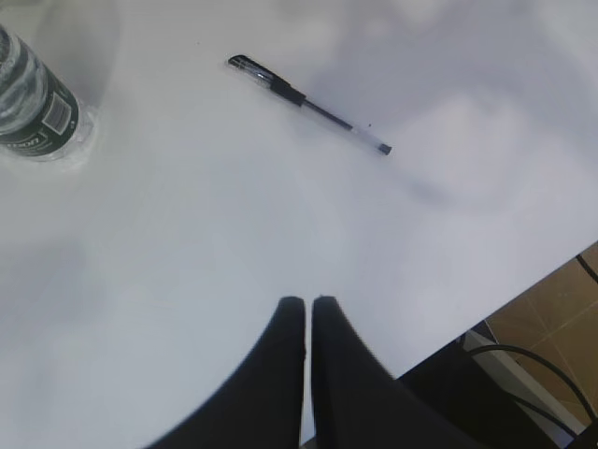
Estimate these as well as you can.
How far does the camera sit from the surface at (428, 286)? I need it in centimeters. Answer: 37.0 centimeters.
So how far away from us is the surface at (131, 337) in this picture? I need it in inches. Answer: 13.4 inches.
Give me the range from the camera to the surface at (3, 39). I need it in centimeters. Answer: 23.8 centimeters.
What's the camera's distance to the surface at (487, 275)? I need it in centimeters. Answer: 37.6 centimeters.
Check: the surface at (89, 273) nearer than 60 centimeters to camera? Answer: Yes.
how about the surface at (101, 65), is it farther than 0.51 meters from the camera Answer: No.
